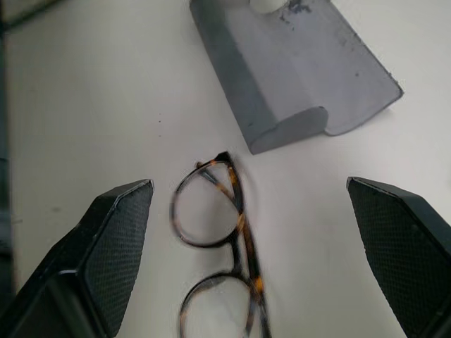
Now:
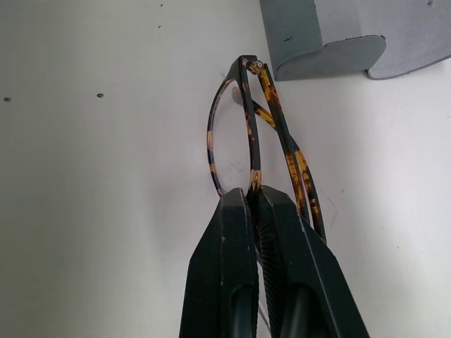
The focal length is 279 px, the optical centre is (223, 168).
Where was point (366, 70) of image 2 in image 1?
[323, 131]
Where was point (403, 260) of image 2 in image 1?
hidden
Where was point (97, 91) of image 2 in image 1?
hidden
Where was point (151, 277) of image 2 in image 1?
out of view
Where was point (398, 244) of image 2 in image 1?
hidden
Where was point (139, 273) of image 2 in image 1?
out of view
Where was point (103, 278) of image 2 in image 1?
out of view
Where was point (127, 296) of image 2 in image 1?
out of view
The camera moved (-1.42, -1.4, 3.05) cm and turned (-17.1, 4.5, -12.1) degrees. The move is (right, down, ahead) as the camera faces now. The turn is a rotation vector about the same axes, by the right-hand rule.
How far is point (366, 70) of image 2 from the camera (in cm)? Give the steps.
In image 1: (323, 131)
Lens distortion: small
Corrected for the turn = (323, 131) rotated by (17.1, -4.5, 12.1) degrees = (320, 65)
Parallax in x = 320 - 366 = -46 px
Pixels from centre = 320 - 223 = 97 px
Depth = (focal length × move right - pixels from centre × move ahead) / parallax = (279 × (-1.42) - 97 × 3.05) / (-46) = (-396.18 - 295.85) / (-46) = -692.03 / (-46) = 15.0 cm
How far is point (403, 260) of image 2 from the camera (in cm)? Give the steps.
In image 1: hidden, so can't triangulate
Depth ≈ 14.3 cm
